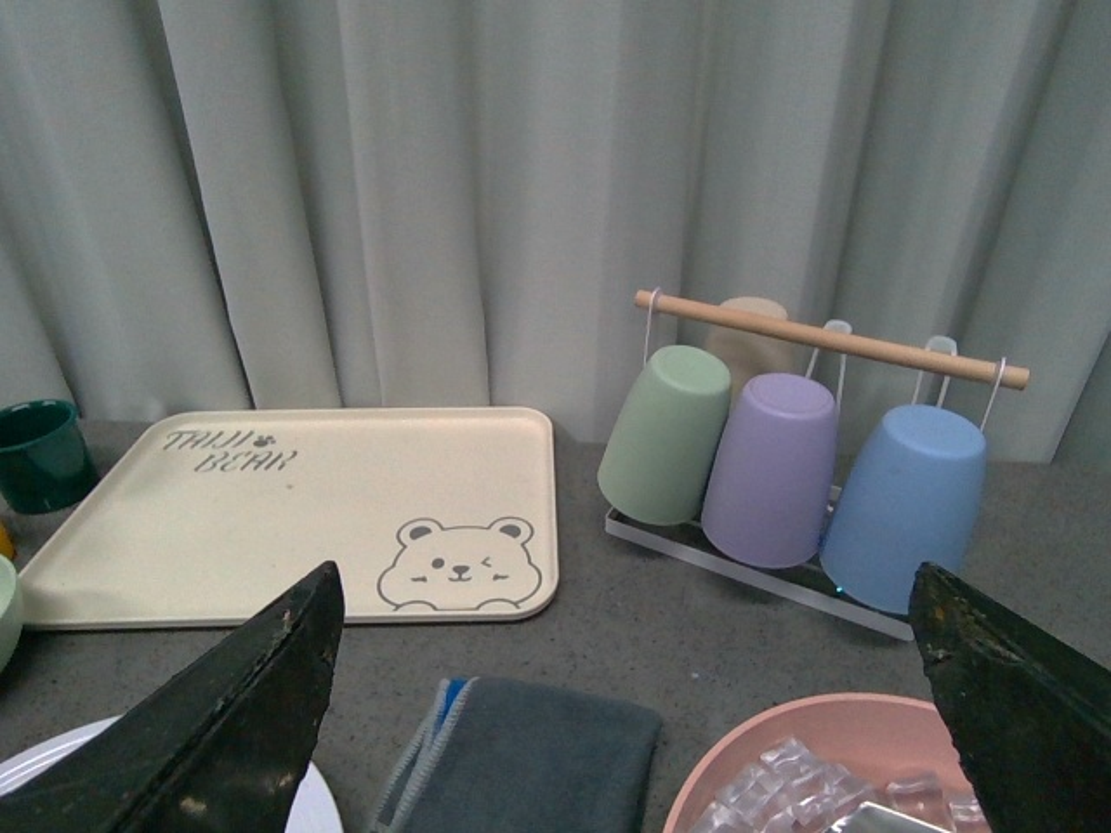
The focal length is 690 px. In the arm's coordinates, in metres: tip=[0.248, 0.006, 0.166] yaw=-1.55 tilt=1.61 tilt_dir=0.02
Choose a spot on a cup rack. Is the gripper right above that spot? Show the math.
Cup rack: pixel (830, 334)
Spot straight below the gripper: below the picture
Offset right in the picture ~ 0.181 m
Offset up in the picture ~ 0.382 m
Picture right, in the arm's axes = (cos(yaw), sin(yaw)) = (cos(-1.55), sin(-1.55)) = (0.021, -1.000)
Picture up, in the arm's axes = (-sin(yaw), cos(yaw)) = (1.000, 0.021)
Move = offset right * picture right + offset up * picture up = 0.181 * (0.021, -1.000) + 0.382 * (1.000, 0.021) = (0.386, -0.173) m
Goal = tip + move = (0.248, 0.006) + (0.386, -0.173) = (0.634, -0.167) m
Length of the move = sqrt(0.386**2 + (-0.173)**2) = 0.423 m
Lined up (within 0.02 m)? 0.423 >= 0.02, so no
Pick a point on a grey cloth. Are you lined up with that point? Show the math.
Grey cloth: pixel (530, 748)
Spot straight below the gripper: below the picture
Offset right in the picture ~ -0.028 m
Offset up in the picture ~ 0.163 m
Picture right, in the arm's axes = (cos(yaw), sin(yaw)) = (cos(-1.55), sin(-1.55)) = (0.021, -1.000)
Picture up, in the arm's axes = (-sin(yaw), cos(yaw)) = (1.000, 0.021)
Move = offset right * picture right + offset up * picture up = -0.028 * (0.021, -1.000) + 0.163 * (1.000, 0.021) = (0.162, 0.031) m
Goal = tip + move = (0.248, 0.006) + (0.162, 0.031) = (0.410, 0.037) m
Length of the move = sqrt(0.162**2 + 0.031**2) = 0.165 m
Lined up (within 0.02 m)? 0.165 >= 0.02, so no
